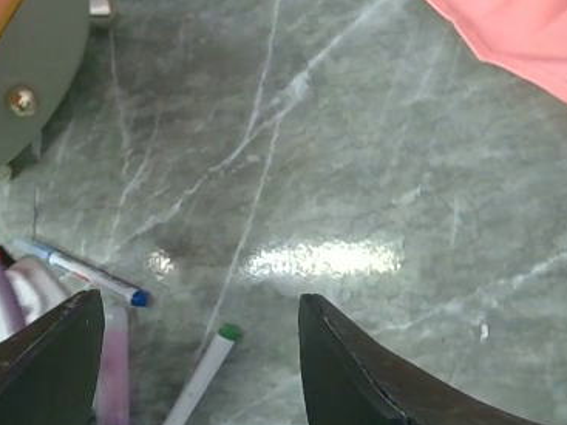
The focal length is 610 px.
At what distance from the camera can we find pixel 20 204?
1.602 feet

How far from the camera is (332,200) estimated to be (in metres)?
0.377

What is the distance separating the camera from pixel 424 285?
0.347 meters

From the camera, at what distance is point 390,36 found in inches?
14.88

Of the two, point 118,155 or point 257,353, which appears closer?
point 257,353

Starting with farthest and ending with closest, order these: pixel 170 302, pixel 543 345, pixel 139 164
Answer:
pixel 139 164 → pixel 170 302 → pixel 543 345

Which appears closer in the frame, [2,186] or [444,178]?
[444,178]

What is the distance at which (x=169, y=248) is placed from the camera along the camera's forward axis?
421 millimetres

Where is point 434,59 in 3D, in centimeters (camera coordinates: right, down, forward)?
(8.7, -8.8, 36.4)

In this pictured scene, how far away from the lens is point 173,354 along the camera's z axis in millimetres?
406

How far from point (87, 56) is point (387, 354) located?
44.2 centimetres

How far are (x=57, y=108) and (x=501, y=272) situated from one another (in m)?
0.356

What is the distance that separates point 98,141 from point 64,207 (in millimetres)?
60

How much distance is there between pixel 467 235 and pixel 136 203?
0.229 meters

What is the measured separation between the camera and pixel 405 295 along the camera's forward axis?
1.148 feet

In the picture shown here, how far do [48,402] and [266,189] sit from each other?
0.988 ft

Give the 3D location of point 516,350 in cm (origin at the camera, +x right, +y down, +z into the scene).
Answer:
(11.9, 7.1, 32.4)

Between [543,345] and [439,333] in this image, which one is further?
[439,333]

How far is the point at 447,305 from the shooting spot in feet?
1.117

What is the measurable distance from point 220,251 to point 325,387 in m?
0.298

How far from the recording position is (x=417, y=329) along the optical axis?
1.130 ft

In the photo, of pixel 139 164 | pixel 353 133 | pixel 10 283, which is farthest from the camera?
pixel 139 164

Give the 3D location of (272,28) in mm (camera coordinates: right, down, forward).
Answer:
(-8, -123, 412)
